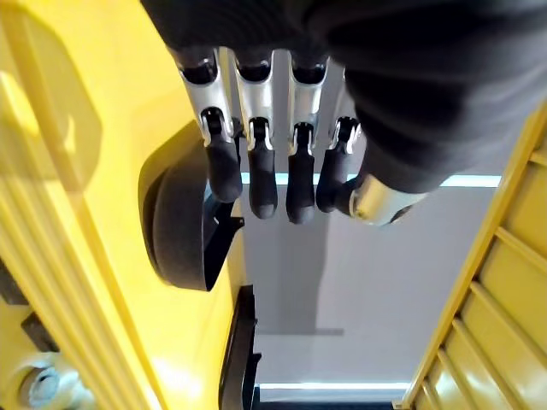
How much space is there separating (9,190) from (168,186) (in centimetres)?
10.0

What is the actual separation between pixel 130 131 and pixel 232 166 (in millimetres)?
109

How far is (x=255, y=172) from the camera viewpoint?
0.473 ft

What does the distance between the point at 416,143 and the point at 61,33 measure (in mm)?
167

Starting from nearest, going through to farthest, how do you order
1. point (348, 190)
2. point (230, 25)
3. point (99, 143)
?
point (230, 25)
point (348, 190)
point (99, 143)

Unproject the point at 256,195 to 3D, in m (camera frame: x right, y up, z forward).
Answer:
(-0.013, 0.014, 0.143)

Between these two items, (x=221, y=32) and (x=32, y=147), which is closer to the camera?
(x=221, y=32)

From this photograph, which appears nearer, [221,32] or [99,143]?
[221,32]

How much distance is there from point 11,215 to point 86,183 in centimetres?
4.4

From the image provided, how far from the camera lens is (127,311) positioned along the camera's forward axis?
0.647ft

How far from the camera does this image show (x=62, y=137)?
0.14 metres

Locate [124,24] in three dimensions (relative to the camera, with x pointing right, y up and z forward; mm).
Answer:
(-103, 130, 175)

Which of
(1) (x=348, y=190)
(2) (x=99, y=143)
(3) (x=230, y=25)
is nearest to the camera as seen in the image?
(3) (x=230, y=25)

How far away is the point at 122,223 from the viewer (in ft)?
0.61

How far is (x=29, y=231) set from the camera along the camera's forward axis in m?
0.15

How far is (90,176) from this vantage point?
0.507 ft

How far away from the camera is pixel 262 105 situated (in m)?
0.13

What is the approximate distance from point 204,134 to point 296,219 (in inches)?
2.41

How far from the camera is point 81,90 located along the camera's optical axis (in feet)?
0.47

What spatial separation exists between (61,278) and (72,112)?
0.327 ft

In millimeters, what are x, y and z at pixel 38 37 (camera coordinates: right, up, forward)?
(-106, 81, 115)

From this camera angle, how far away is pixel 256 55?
9.5cm

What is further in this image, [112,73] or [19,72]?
[112,73]
